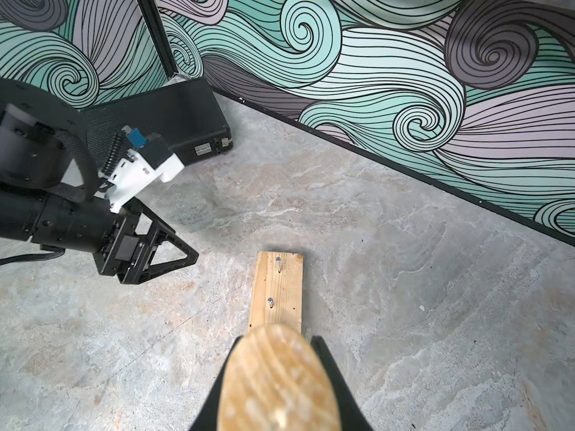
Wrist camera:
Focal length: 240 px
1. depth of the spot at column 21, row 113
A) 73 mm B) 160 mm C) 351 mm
B
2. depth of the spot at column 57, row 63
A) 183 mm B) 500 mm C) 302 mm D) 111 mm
B
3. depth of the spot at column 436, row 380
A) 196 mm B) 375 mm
B
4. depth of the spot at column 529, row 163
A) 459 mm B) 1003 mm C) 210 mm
A
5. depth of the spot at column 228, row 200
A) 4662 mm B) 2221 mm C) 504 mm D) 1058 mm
C
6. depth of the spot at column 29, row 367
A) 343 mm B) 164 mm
A
